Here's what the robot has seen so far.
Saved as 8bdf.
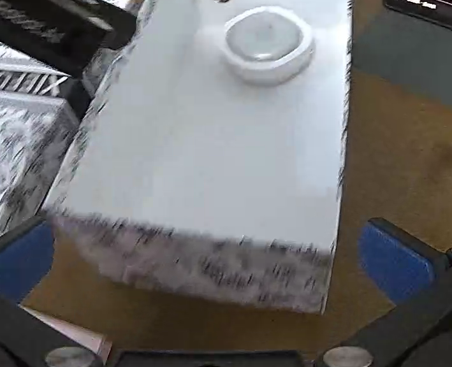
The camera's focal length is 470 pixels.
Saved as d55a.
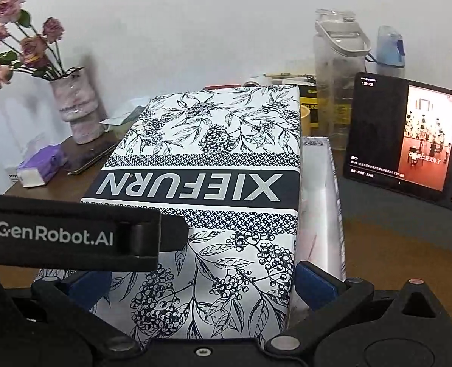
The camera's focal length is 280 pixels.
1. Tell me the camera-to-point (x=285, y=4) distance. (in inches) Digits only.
22.3
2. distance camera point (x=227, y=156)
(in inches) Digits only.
7.0
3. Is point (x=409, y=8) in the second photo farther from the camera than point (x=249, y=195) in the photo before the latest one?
yes
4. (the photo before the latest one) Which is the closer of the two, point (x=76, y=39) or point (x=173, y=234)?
point (x=76, y=39)
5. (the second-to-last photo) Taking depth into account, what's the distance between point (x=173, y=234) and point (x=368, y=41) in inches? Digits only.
11.8
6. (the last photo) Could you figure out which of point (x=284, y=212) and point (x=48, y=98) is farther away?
point (x=48, y=98)
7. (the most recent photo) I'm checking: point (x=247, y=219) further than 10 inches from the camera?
no
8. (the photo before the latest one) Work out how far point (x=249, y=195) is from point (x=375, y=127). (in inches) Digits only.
4.6
